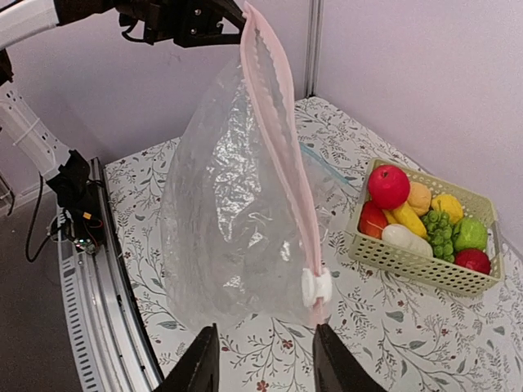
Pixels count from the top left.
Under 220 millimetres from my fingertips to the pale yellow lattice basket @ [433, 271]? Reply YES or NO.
NO
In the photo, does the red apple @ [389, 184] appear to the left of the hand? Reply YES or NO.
NO
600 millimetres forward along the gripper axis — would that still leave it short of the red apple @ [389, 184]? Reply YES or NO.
NO
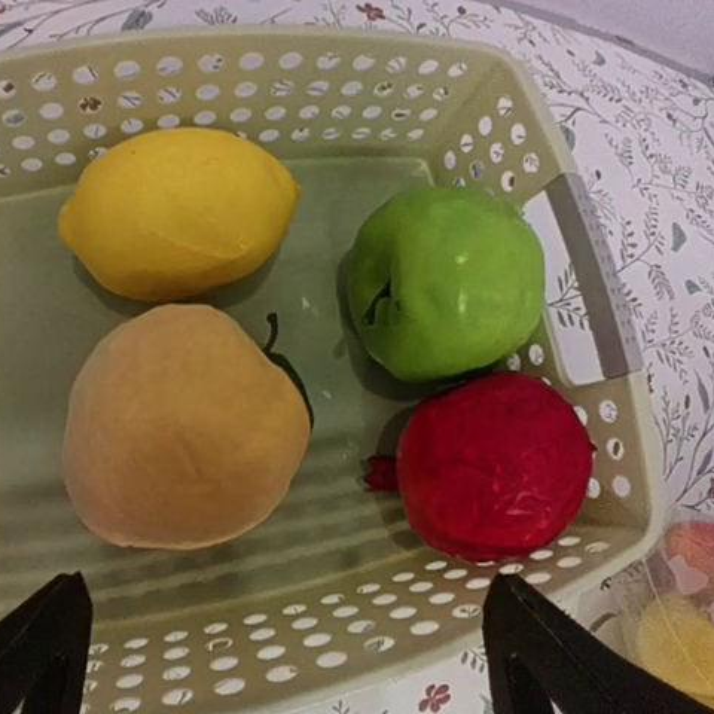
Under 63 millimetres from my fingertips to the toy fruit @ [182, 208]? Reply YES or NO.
NO
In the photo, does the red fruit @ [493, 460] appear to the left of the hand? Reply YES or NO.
NO
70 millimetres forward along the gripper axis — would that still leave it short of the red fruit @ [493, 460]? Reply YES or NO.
NO
